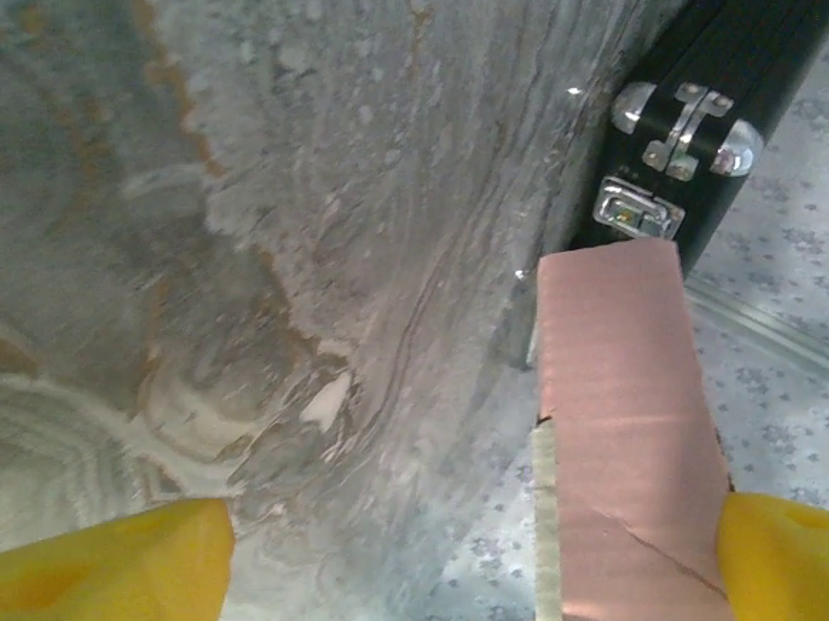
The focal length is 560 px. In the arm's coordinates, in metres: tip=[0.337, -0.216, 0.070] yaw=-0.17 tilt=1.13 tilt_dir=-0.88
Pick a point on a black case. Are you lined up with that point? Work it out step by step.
Black case: pixel (742, 44)
Going straight down, the gripper lands at: (227, 364)
Error right in the picture ≈ 0.243 m
Error up in the picture ≈ -0.064 m, after correcting for the viewing angle (in raw pixels, the point is above the landing spot)
Picture right, in the arm's axes = (cos(yaw), sin(yaw)) = (cos(-0.17), sin(-0.17)) = (0.986, -0.169)
Picture up, in the arm's axes = (-sin(yaw), cos(yaw)) = (0.169, 0.986)
Move = error right × picture right + error up × picture up = 0.243 × (0.986, -0.169) + (-0.064) × (0.169, 0.986) = (0.229, -0.104) m
Goal = tip + move = (0.337, -0.216) + (0.229, -0.104) = (0.566, -0.320) m
Length of the move = √(0.229² + (-0.104)²) = 0.252 m
Lined up (within 0.02 m)? 0.252 ≥ 0.02, so no
